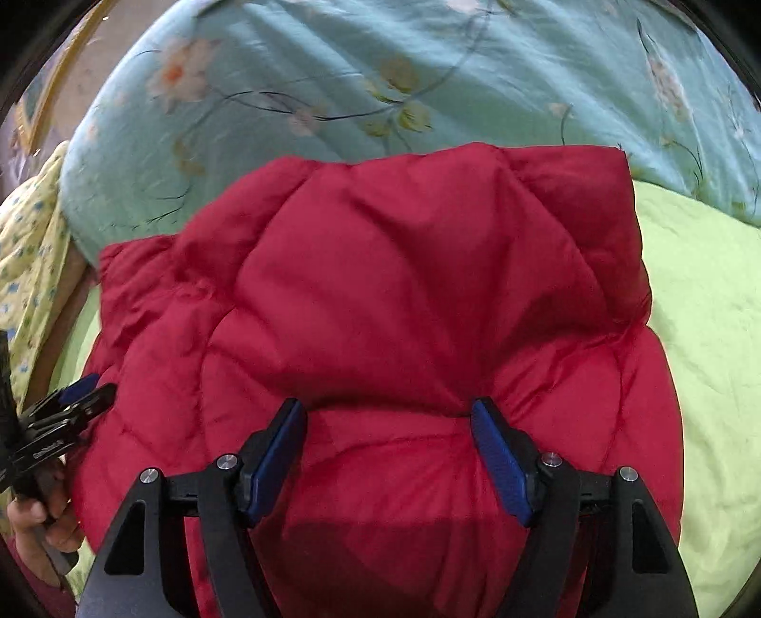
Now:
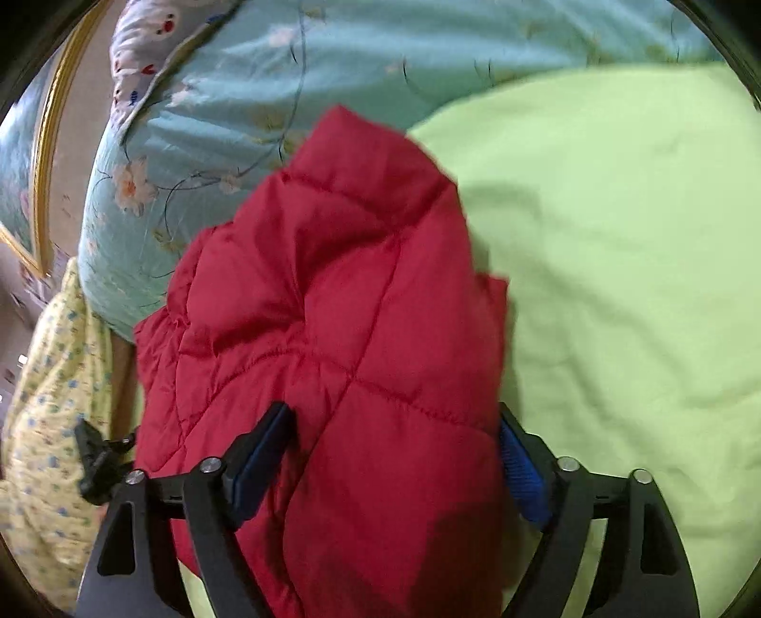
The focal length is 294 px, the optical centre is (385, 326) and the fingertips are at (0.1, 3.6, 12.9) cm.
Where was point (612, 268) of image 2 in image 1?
[702, 400]
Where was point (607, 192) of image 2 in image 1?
[703, 331]
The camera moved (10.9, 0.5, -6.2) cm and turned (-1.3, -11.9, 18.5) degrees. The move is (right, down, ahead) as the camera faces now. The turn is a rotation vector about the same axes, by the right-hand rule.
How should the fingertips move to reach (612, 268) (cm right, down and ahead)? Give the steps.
In image 1: (702, 400)
Lens distortion: too large to triangulate
Estimated depth ≈ 11.6 cm
Right of the camera ≈ 11.7 cm
Down from the camera ≈ -3.0 cm
From the fingertips = (right, down, depth) - fingertips = (11.7, -3.0, 11.6) - (0.1, 3.6, 12.9) = (11.6, -6.6, -1.3) cm
Between the fingers? no
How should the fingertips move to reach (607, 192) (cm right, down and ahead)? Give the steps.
In image 1: (703, 331)
Lens distortion: too large to triangulate
Estimated depth ≈ 12.8 cm
Right of the camera ≈ 13.6 cm
Down from the camera ≈ -8.2 cm
From the fingertips = (right, down, depth) - fingertips = (13.6, -8.2, 12.8) - (0.1, 3.6, 12.9) = (13.5, -11.8, -0.1) cm
Between the fingers? no
